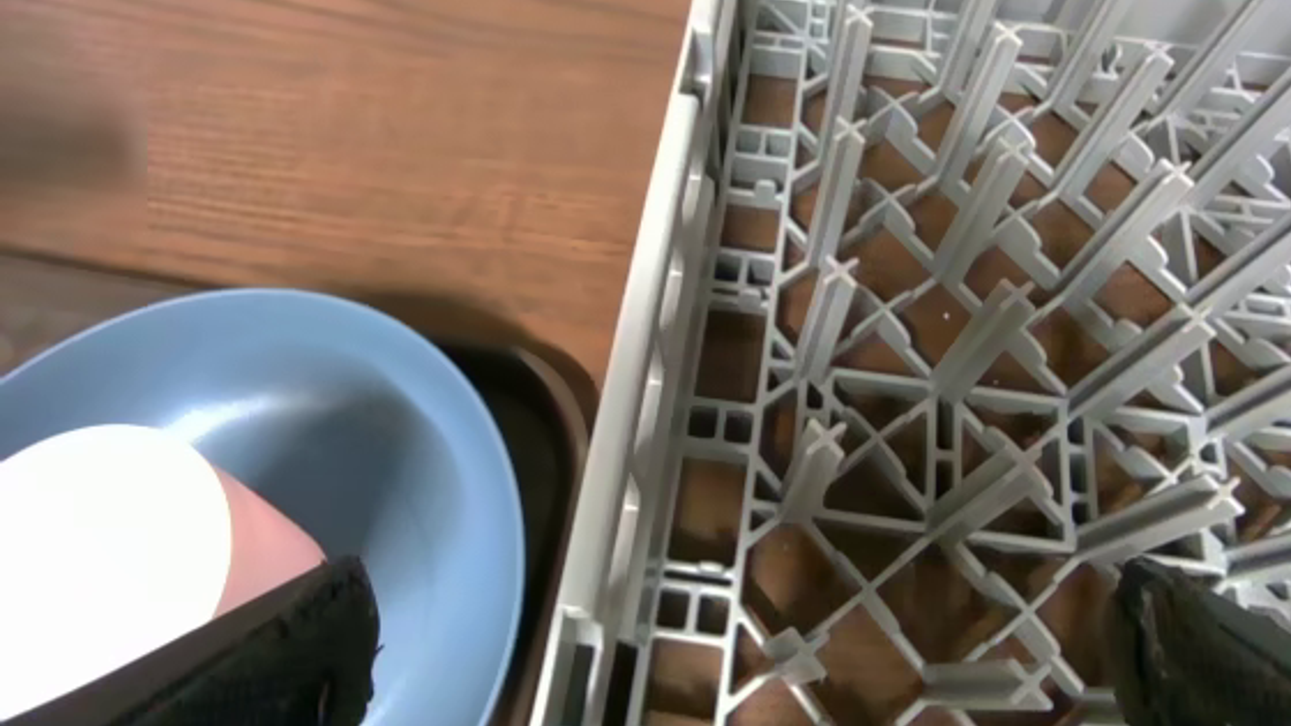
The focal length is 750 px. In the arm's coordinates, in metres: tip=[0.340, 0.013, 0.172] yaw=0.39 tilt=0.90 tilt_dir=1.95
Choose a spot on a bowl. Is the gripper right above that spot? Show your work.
Bowl: at (284, 376)
Going straight down, the gripper lands at: (725, 690)
Offset right in the image ≈ -0.166 m
Offset up in the image ≈ 0.105 m
Image right, in the arm's axes = (cos(yaw), sin(yaw)) = (cos(0.39), sin(0.39)) = (0.925, 0.380)
Image up, in the arm's axes = (-sin(yaw), cos(yaw)) = (-0.380, 0.925)
Move = offset right * image right + offset up * image up = -0.166 * (0.925, 0.380) + 0.105 * (-0.380, 0.925) = (-0.193, 0.034) m
Goal = tip + move = (0.340, 0.013) + (-0.193, 0.034) = (0.147, 0.047) m
Distance to move = sqrt((-0.193)^2 + 0.034^2) = 0.196 m
Lined up (within 0.02 m)? 0.196 >= 0.02, so no
